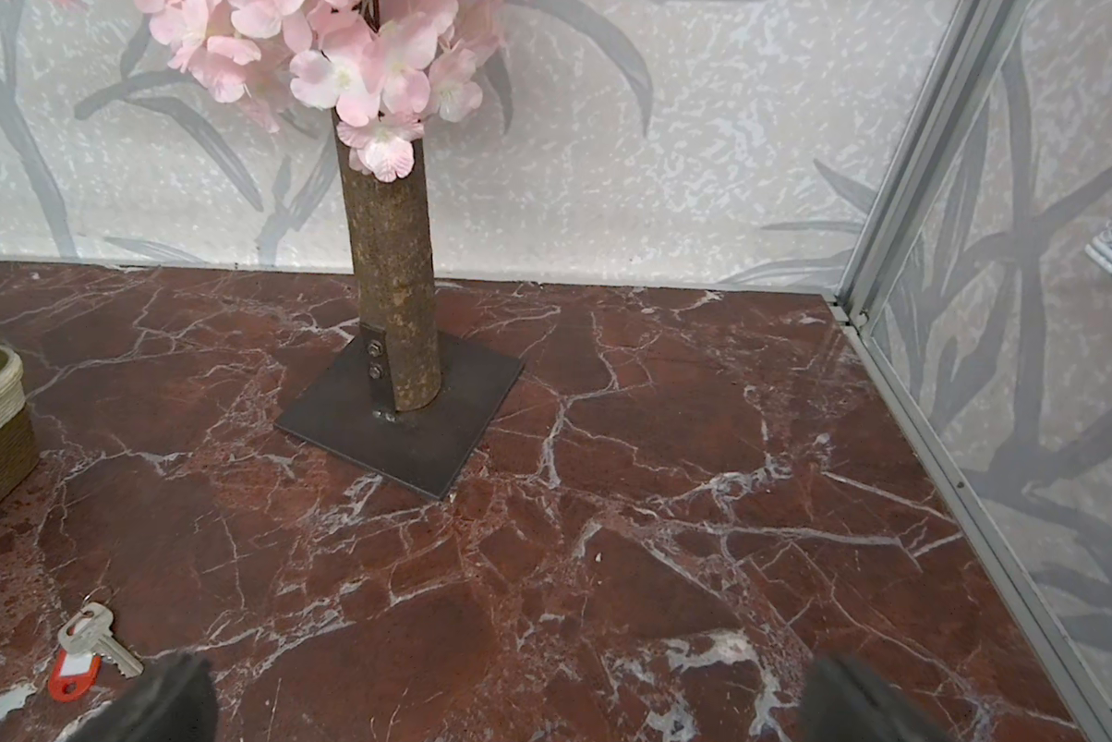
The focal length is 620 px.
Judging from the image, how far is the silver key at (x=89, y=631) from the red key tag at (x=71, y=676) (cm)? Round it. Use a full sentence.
A straight line from the silver key at (x=89, y=631) to the red key tag at (x=71, y=676) would be 2 cm long.
